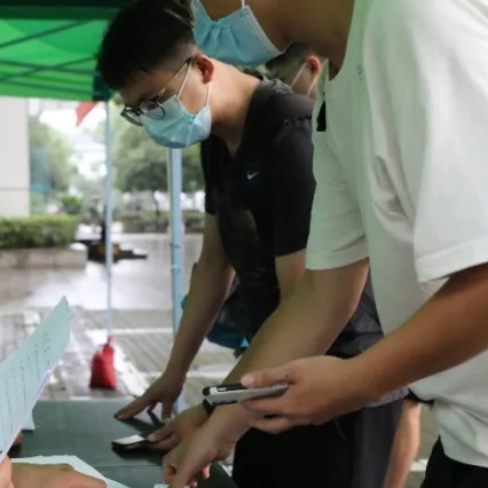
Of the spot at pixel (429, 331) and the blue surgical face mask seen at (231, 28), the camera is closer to the spot at pixel (429, 331).
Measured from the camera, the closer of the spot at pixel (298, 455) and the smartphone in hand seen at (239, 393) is the smartphone in hand seen at (239, 393).
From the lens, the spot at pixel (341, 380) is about 1.29 m away.
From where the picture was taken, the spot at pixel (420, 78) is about 1.17 m away.
